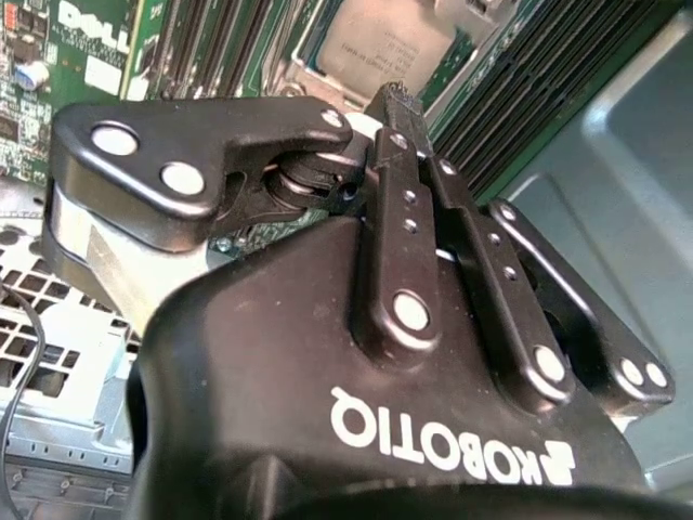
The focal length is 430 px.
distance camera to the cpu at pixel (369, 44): 16.0 cm
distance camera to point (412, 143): 11.0 cm
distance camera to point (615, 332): 9.0 cm
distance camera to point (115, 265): 6.8 cm
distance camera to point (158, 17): 15.1 cm
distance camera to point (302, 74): 17.1 cm
